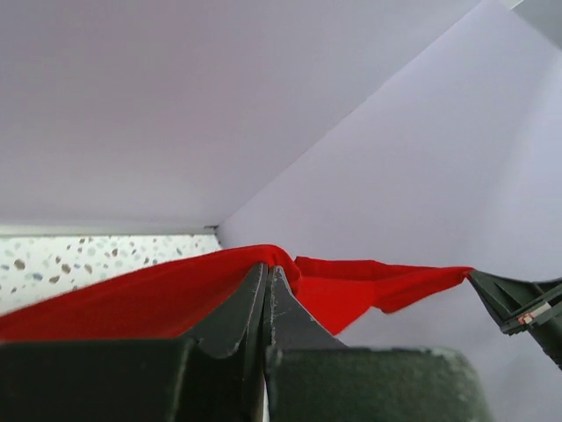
(1) Quick one: depth of the point at column 477, row 72?
Solution: Approximately 29.9 in.
(2) Quick one: depth of the point at column 287, row 333?
Solution: Approximately 3.0 in.
(3) Quick one: depth of the point at column 457, row 156?
Solution: Approximately 30.3 in.
(4) Quick one: depth of the point at column 55, row 60?
Solution: Approximately 15.6 in.
(5) Quick one: depth of the point at column 310, row 32?
Solution: Approximately 22.6 in.
(6) Quick one: depth of the point at column 520, row 176?
Solution: Approximately 27.8 in.
(7) is the point at column 102, row 124 closer than 50 in to the camera
Solution: Yes.
